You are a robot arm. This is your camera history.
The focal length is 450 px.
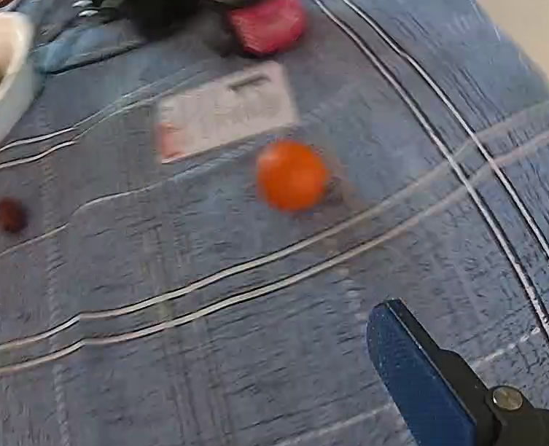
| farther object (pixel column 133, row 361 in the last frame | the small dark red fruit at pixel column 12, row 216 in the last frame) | The small dark red fruit at pixel column 12, row 216 in the last frame. |
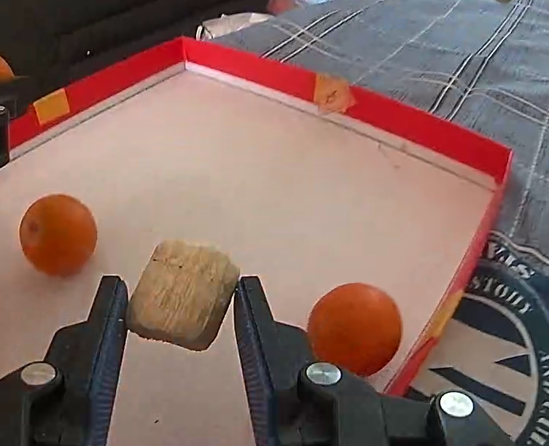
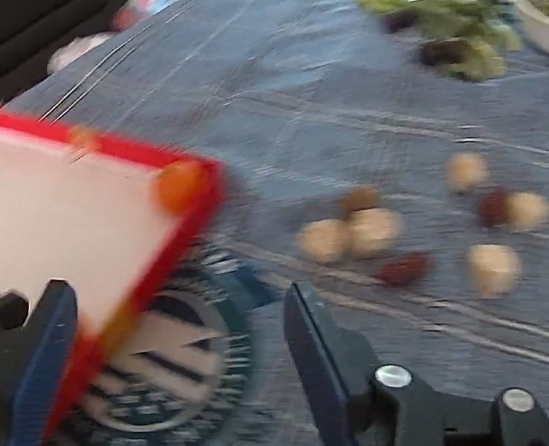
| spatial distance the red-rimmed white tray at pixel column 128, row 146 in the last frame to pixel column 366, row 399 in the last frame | 27.3 centimetres. |
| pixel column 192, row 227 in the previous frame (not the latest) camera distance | 21.5 centimetres. |
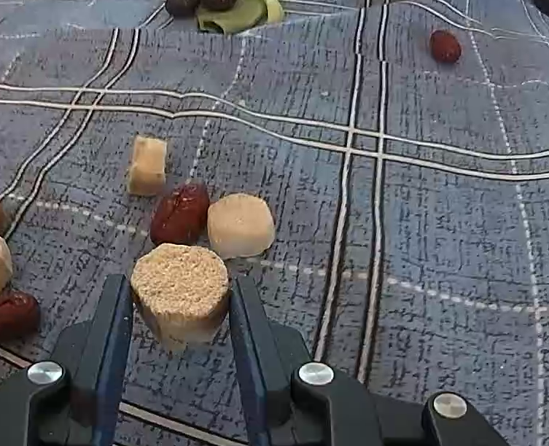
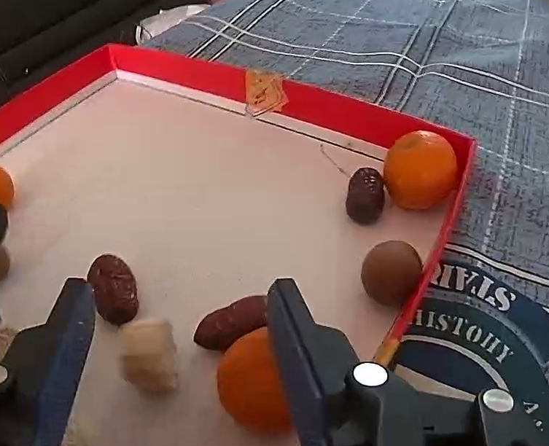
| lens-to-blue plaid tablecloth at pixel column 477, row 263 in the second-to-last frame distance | 17.1 centimetres. |
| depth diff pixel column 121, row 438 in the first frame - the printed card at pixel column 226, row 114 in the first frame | -7.8 centimetres. |
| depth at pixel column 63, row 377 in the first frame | 20.6 centimetres. |
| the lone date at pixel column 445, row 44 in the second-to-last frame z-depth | 25.5 centimetres. |
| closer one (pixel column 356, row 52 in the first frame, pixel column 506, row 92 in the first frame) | Pixel column 506, row 92 in the first frame. |
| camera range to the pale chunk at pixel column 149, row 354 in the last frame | 13.4 centimetres. |
